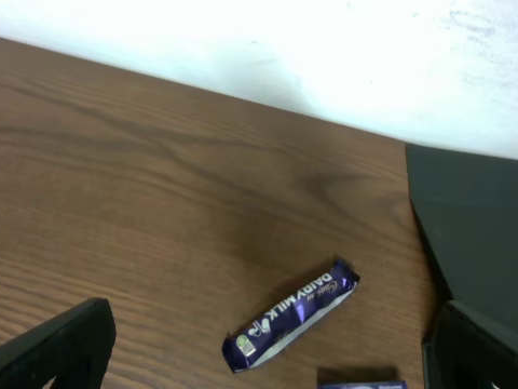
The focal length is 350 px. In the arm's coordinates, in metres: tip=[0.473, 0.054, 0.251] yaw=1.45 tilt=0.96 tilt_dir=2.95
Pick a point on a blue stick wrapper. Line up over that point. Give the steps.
Blue stick wrapper: pixel (250, 347)
Where the gripper would land: (240, 364)
Error right in the picture ≈ 0.008 m
Error up in the picture ≈ 0.014 m
Picture right, in the arm's axes = (cos(yaw), sin(yaw)) = (cos(1.45), sin(1.45)) = (0.121, 0.993)
Picture up, in the arm's axes = (-sin(yaw), cos(yaw)) = (-0.993, 0.121)
Move = error right · picture right + error up · picture up = 0.008 · (0.121, 0.993) + 0.014 · (-0.993, 0.121) = (-0.013, 0.010) m
Goal = tip + move = (0.473, 0.054) + (-0.013, 0.010) = (0.460, 0.064) m
Distance to move = √((-0.013)² + 0.010²) = 0.016 m
Lined up before moving (within 0.02 m)? 0.016 < 0.02, so yes
